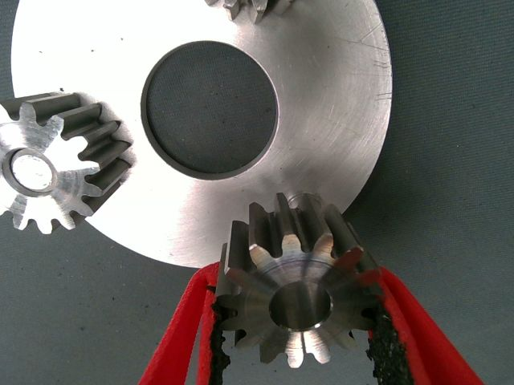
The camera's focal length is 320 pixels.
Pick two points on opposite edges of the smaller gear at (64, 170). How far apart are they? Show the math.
Actual span ≈ 4.3 cm
Endpoints: (64, 94), (64, 227)
Span in the image = 227 − 94 = 133 px
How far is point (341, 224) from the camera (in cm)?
8.2
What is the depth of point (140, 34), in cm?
10.5
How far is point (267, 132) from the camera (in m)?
0.13
